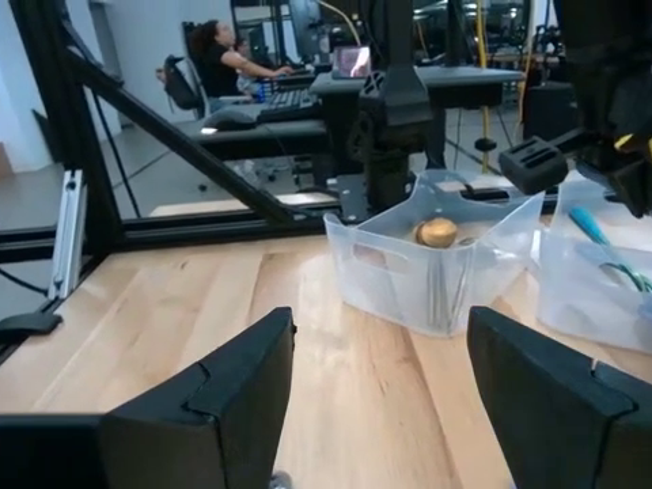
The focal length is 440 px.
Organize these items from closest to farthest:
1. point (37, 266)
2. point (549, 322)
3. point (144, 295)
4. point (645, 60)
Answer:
1. point (645, 60)
2. point (549, 322)
3. point (144, 295)
4. point (37, 266)

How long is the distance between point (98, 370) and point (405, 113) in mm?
380

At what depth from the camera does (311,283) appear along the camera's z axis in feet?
1.461

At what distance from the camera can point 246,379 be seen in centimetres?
6.8

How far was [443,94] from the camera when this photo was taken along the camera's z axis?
915 millimetres

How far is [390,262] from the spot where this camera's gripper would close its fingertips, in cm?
23.6

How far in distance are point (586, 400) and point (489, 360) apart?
0.030 metres

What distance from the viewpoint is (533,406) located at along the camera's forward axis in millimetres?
76

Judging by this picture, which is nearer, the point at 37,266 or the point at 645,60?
the point at 645,60

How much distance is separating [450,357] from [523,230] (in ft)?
0.477

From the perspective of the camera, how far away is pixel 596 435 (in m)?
0.060

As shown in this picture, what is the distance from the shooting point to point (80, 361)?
14.17 inches

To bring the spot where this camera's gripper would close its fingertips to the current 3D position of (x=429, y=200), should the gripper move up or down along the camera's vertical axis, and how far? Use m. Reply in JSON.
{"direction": "up", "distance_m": 0.070}

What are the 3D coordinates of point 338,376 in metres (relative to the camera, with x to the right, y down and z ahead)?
(0.010, 0.095, 0.315)

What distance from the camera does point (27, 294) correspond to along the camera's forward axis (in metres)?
0.516

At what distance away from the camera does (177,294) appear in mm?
450

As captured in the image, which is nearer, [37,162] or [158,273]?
[158,273]

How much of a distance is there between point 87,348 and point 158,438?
388 mm

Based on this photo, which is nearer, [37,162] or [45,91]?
[45,91]

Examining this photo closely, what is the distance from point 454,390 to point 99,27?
18.045ft

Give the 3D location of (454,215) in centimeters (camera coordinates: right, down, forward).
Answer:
(14.9, -3.4, 50.3)

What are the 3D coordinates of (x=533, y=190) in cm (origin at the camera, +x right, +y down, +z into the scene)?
(15.2, -3.9, 31.5)

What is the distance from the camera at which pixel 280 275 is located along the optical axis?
0.467 m

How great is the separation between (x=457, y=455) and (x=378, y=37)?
1.366 ft

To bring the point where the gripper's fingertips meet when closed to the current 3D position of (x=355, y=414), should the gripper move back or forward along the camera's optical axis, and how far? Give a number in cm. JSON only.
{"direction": "forward", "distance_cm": 17.2}

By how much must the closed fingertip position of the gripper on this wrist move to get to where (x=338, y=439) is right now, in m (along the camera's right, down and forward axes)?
(-0.007, 0.098, 0.155)

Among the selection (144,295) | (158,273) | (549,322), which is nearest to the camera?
(549,322)
